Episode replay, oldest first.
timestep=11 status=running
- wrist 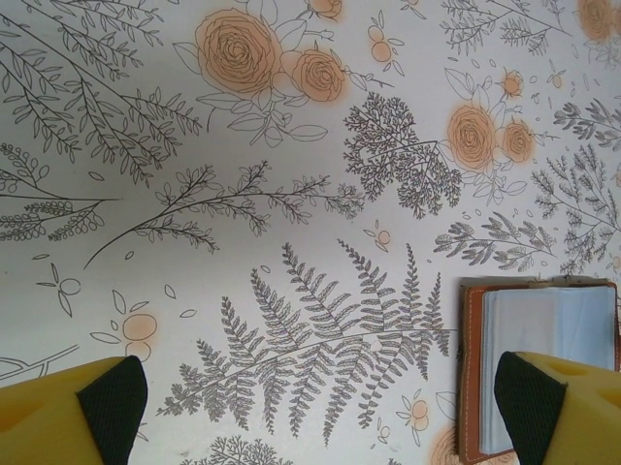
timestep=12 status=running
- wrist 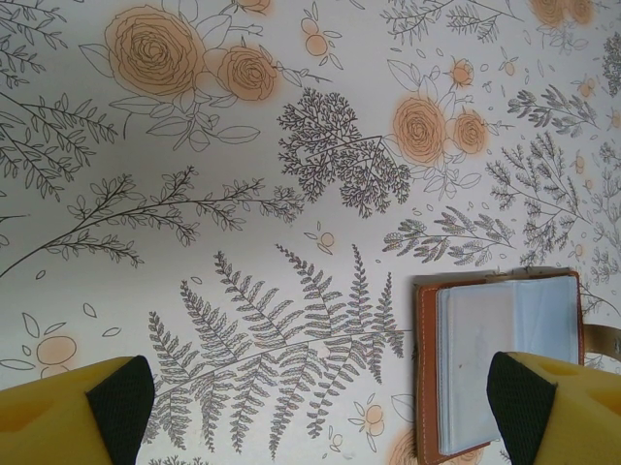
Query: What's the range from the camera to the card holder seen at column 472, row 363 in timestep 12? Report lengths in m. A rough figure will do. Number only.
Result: 0.22
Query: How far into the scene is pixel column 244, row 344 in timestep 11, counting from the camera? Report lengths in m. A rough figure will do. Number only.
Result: 0.17
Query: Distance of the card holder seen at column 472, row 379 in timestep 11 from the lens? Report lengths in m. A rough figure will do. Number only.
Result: 0.22
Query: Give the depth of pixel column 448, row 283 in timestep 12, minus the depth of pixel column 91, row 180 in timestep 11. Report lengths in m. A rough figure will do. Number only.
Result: 0.07
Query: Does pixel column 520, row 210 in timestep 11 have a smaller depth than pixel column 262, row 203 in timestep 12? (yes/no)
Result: No
